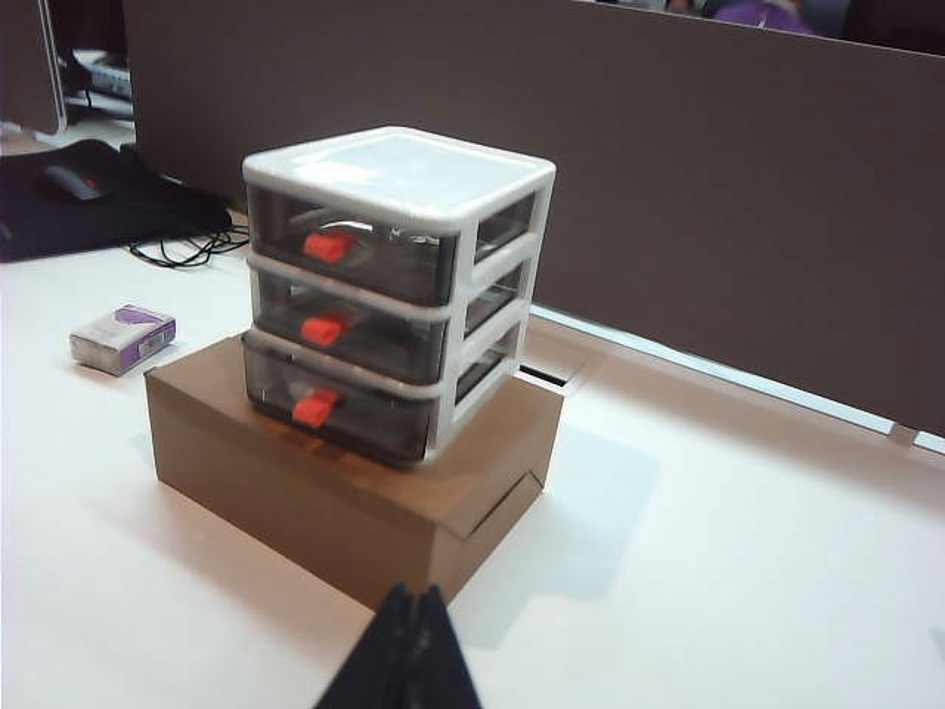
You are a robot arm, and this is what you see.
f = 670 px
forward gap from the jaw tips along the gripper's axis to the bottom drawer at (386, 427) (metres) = 0.242
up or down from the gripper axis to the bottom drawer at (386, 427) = down
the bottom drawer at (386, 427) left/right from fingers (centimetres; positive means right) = -5.1
